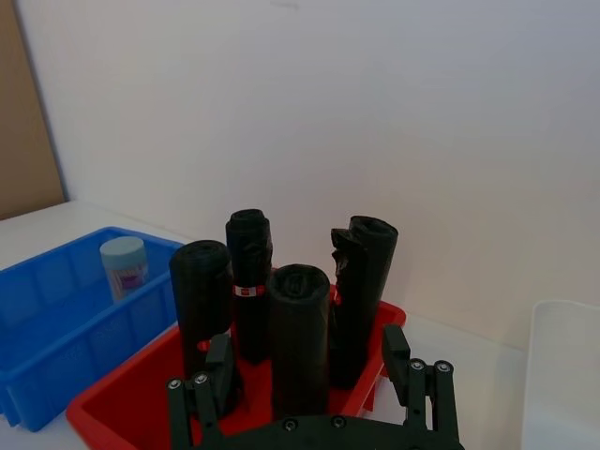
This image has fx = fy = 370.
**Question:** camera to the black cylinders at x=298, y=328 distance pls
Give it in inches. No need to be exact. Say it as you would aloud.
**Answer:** Nine inches

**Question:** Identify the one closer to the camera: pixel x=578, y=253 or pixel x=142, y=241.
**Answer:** Pixel x=578, y=253

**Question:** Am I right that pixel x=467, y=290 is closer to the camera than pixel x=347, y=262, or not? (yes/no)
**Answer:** No

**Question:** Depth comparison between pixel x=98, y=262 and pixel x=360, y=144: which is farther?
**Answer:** Pixel x=98, y=262

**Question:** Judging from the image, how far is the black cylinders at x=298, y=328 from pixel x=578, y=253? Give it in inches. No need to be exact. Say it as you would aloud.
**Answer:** Twelve inches

